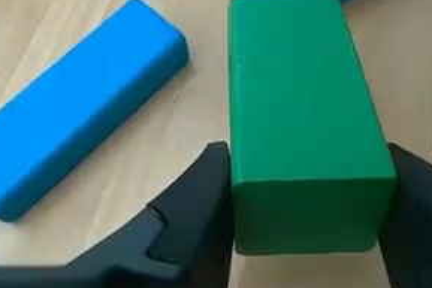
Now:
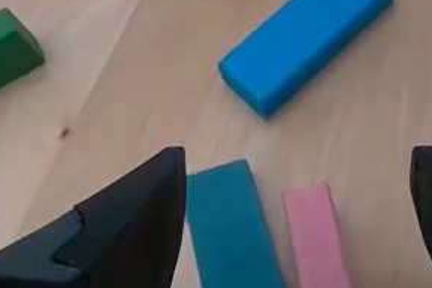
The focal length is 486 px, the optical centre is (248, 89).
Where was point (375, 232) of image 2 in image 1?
out of view
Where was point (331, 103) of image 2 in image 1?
[95, 199]
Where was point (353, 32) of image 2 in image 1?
[126, 107]
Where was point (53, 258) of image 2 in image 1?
on the gripper
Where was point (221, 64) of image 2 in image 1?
out of view
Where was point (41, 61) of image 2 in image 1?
out of view
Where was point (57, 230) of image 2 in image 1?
on the gripper
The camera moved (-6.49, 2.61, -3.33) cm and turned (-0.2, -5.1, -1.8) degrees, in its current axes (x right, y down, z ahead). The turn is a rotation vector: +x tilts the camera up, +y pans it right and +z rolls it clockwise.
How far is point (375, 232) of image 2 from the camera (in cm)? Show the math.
Same point in image 1: out of view, so can't triangulate
Depth by eye ≈ 16.0 cm
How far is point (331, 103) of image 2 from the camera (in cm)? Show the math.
Same point in image 1: (95, 199)
Lens distortion: small
Without the rotation = (95, 199) rotated by (0.2, 5.1, 1.8) degrees = (138, 191)
Shift in x = 138 − 331 = -193 px
Pixels from centre = 138 − 248 = -110 px
Depth = (focal length × move right − pixels from centre × move ahead) ÷ shift = (486 × (-6.49) − (-110) × (-3.33)) ÷ (-193) = (-3154.14 − 366.3) ÷ (-193) = -3520.44 ÷ (-193) = 18.2 cm
